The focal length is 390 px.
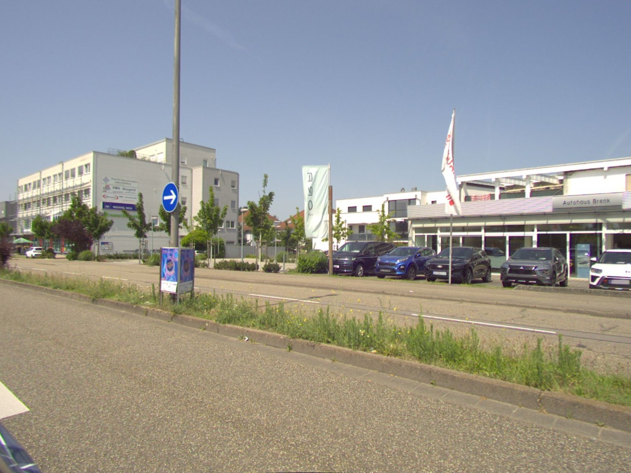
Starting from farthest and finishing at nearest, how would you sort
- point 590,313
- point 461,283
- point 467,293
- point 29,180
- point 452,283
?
1. point 29,180
2. point 461,283
3. point 452,283
4. point 467,293
5. point 590,313

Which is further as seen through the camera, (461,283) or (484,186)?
(484,186)

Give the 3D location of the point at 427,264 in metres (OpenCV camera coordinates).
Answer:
(4.89, 1.19, 17.25)

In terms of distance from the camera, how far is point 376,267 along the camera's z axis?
19.1m

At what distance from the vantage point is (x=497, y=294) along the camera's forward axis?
42.4ft

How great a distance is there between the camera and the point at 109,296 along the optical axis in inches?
374

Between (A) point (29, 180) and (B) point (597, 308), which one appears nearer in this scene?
(B) point (597, 308)

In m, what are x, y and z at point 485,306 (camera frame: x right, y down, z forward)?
(4.72, 1.89, 11.02)

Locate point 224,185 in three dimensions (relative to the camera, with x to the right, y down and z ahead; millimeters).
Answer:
(-15415, -8382, 66557)

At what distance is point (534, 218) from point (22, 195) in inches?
3393

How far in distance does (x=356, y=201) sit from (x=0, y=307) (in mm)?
54097

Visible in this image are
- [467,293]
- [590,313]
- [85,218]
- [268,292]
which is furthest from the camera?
[85,218]

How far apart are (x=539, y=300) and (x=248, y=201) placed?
54.2 feet

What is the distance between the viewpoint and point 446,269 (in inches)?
662

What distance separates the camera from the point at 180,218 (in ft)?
96.4

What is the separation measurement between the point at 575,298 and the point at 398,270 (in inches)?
292

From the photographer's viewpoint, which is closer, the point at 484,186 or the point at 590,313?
the point at 590,313

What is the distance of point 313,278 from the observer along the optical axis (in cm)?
1901

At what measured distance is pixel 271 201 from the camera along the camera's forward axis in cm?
2408

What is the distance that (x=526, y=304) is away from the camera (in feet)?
36.8

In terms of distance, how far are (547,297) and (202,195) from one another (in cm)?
5735

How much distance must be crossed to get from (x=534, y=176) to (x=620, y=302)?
18.7 m

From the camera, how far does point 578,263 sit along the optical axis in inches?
839
